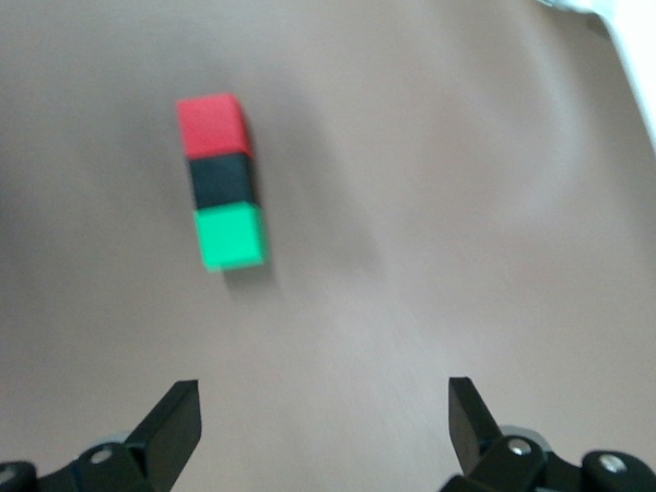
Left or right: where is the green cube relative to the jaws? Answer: Left
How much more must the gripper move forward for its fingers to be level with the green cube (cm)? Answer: 10 centimeters
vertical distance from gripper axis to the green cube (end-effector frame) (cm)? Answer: Up by 5 centimeters
